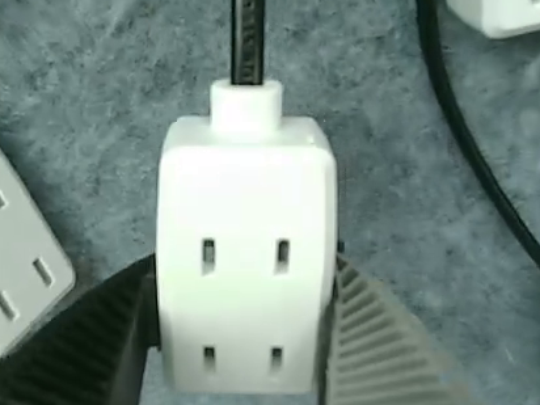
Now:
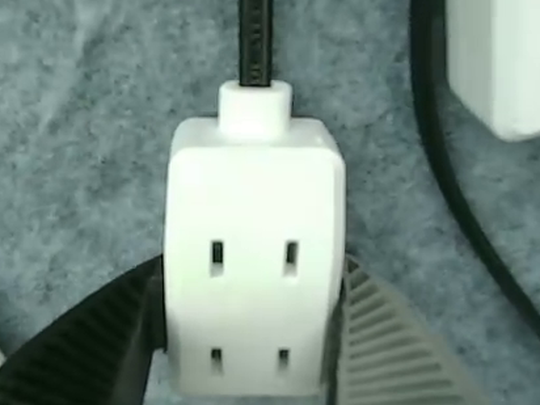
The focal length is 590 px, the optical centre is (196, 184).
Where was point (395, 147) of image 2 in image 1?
[401, 60]
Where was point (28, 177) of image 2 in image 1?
[92, 76]
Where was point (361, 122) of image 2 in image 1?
[374, 34]
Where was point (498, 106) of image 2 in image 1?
[486, 10]
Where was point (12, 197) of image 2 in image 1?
[76, 94]
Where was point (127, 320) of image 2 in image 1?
on the gripper
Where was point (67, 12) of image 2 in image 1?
out of view
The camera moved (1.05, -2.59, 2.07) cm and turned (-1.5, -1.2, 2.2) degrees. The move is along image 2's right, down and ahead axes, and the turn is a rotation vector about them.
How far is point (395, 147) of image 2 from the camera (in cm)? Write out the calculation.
In image 1: (401, 60)
Lens distortion: small
With the camera's turn undone = (401, 60) rotated by (1.5, 1.2, -2.2) degrees = (411, 35)
Disparity in y = 35 − 147 = -112 px
Pixels from centre = 35 − 184 = -149 px
Depth = (focal length × move down − pixels from centre × move ahead) / disparity = (590 × (-2.59) − (-149) × 2.07) / (-112) = (-1528.1 − (-308.43)) / (-112) = -1219.67 / (-112) = 10.9 cm
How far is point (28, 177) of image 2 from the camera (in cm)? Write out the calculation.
In image 1: (92, 76)
Lens distortion: small
With the camera's turn undone = (92, 76) rotated by (1.5, 1.2, -2.2) degrees = (100, 64)
Disparity in y = 64 − 177 = -113 px
Pixels from centre = 64 − 184 = -120 px
Depth = (focal length × move down − pixels from centre × move ahead) / disparity = (590 × (-2.59) − (-120) × 2.07) / (-113) = (-1528.1 − (-248.4)) / (-113) = -1279.7 / (-113) = 11.3 cm
